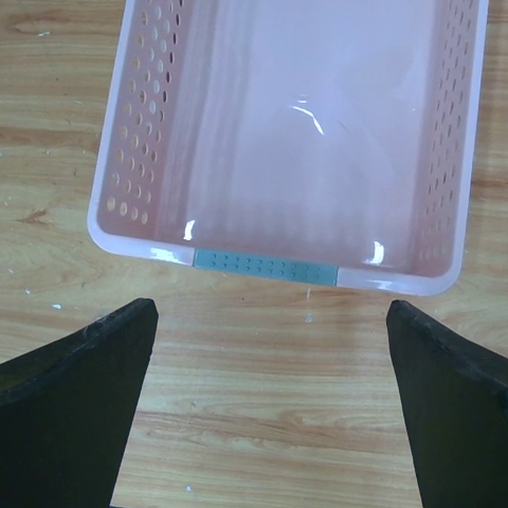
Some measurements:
The along-axis distance from the fingertips to the perforated pink plastic basket at (291, 126) works out to 20.9 centimeters.
The off-center distance of the perforated pink plastic basket at (291, 126) from the gripper centerline is 0.7 centimeters right.
